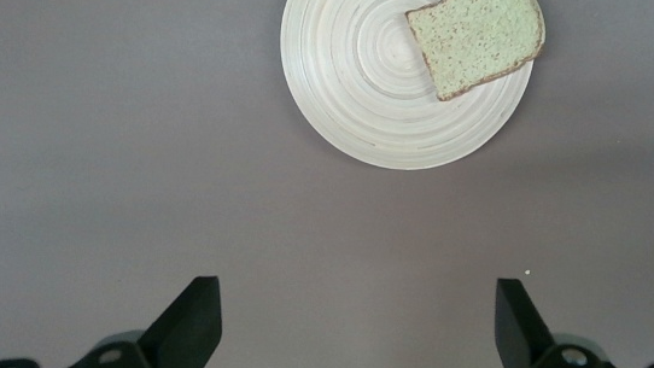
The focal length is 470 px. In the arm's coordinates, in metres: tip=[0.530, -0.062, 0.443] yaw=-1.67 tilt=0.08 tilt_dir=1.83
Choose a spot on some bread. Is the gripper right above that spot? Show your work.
Bread: at (484, 30)
Going straight down, the gripper lands at: (404, 139)
Error right in the picture: about 0.095 m
Error up in the picture: about 0.129 m
Picture right, in the arm's axes = (cos(yaw), sin(yaw)) = (cos(-1.67), sin(-1.67)) = (-0.099, -0.995)
Picture up, in the arm's axes = (-sin(yaw), cos(yaw)) = (0.995, -0.099)
Move = error right * picture right + error up * picture up = 0.095 * (-0.099, -0.995) + 0.129 * (0.995, -0.099) = (0.119, -0.107) m
Goal = tip + move = (0.530, -0.062) + (0.119, -0.107) = (0.649, -0.169) m
Distance to move = sqrt(0.119^2 + (-0.107)^2) = 0.160 m
Lined up (within 0.02 m)? 0.160 >= 0.02, so no
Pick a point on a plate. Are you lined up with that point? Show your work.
Plate: at (355, 69)
Going straight down, the gripper lands at: (404, 139)
Error right in the picture: about -0.061 m
Error up in the picture: about 0.088 m
Picture right, in the arm's axes = (cos(yaw), sin(yaw)) = (cos(-1.67), sin(-1.67)) = (-0.099, -0.995)
Picture up, in the arm's axes = (-sin(yaw), cos(yaw)) = (0.995, -0.099)
Move = error right * picture right + error up * picture up = -0.061 * (-0.099, -0.995) + 0.088 * (0.995, -0.099) = (0.094, 0.052) m
Goal = tip + move = (0.530, -0.062) + (0.094, 0.052) = (0.624, -0.010) m
Distance to move = sqrt(0.094^2 + 0.052^2) = 0.107 m
Lined up (within 0.02 m)? 0.107 >= 0.02, so no
